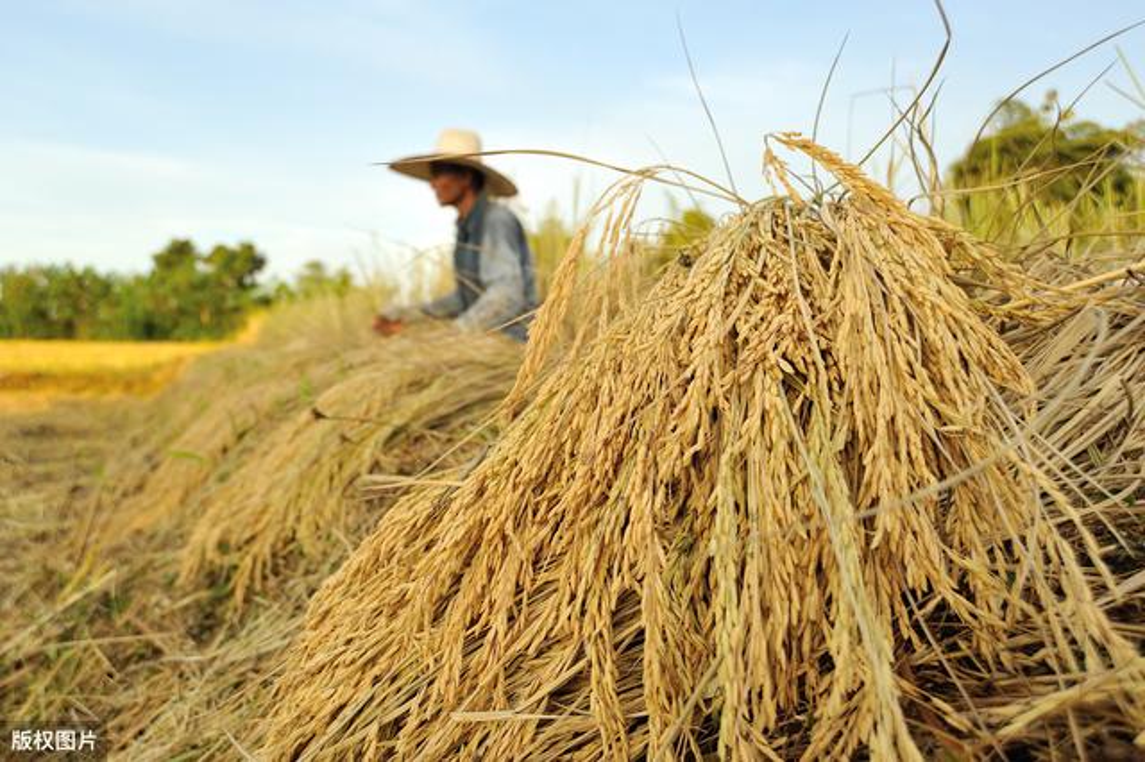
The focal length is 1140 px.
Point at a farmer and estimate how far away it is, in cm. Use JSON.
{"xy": [474, 245], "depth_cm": 362.1}
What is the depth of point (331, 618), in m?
1.894
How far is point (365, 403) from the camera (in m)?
2.827
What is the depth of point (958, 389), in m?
1.648
